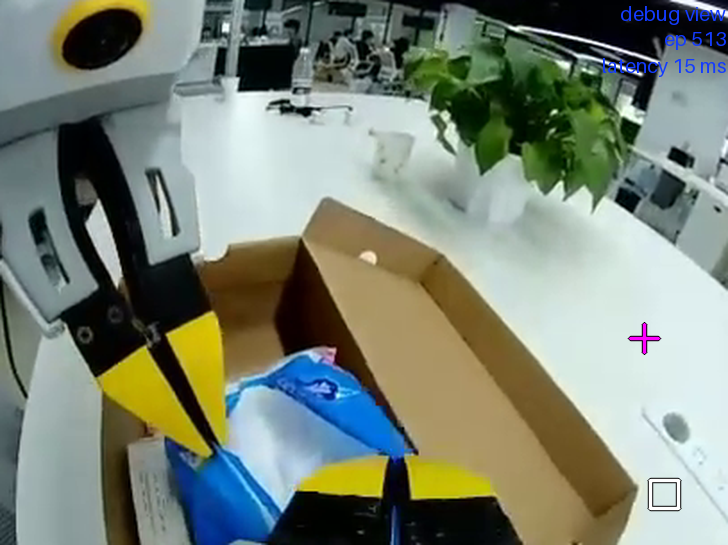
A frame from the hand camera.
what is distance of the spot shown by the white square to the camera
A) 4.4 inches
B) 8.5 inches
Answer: B)
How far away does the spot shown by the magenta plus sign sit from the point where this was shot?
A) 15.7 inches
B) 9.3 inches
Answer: A)
